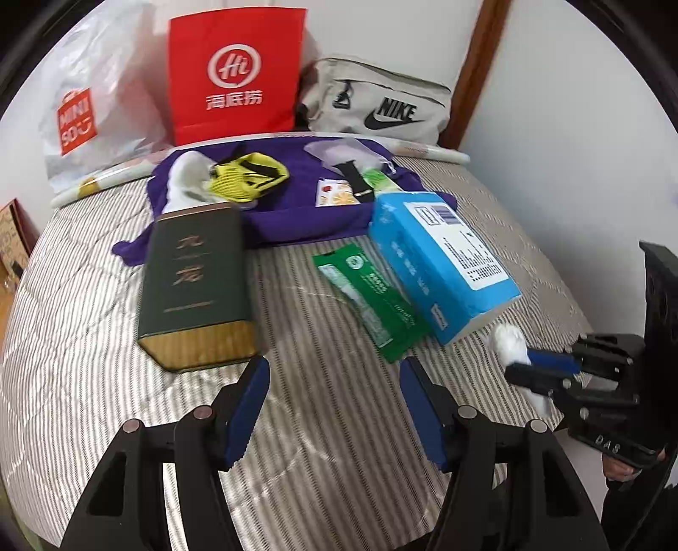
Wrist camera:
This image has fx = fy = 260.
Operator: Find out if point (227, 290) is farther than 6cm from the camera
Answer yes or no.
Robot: Yes
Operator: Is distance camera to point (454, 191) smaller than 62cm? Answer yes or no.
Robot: Yes
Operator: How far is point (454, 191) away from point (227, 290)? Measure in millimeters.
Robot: Around 441mm.
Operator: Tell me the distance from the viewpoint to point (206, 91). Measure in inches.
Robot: It's roughly 11.6in from the lens.
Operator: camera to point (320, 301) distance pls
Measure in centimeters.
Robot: Somewhere near 23.1cm.
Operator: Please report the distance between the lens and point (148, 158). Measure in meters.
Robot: Estimated at 0.288m.
